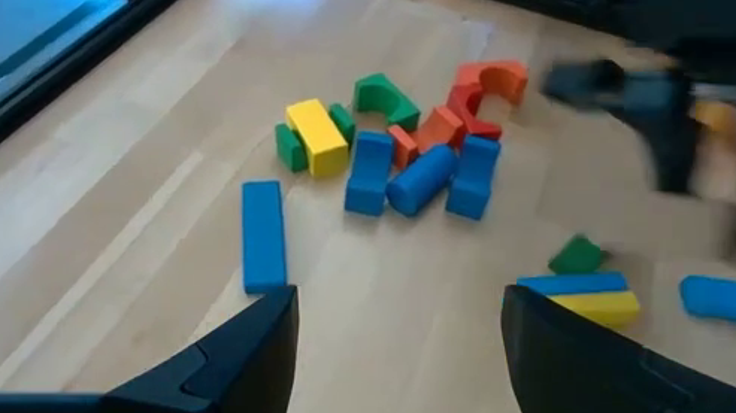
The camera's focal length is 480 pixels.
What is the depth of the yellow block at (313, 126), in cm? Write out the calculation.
Real size ≈ 6.8 cm
Edge pixels: (302, 101), (335, 173)
Size in the image = √((335 − 302)² + (173 − 101)²) = 79 px
Distance = focal length × real size / size in the image = 480 × 6.8 / 79 = 41.3 cm
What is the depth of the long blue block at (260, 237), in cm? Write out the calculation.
Real size ≈ 3.0 cm
Edge pixels: (242, 237), (284, 237)
Size in the image = 284 − 242 = 42 px
Distance = focal length × real size / size in the image = 480 × 3.0 / 42 = 34.3 cm
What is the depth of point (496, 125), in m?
0.405
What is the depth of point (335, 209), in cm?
38.2
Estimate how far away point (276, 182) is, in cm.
37.4
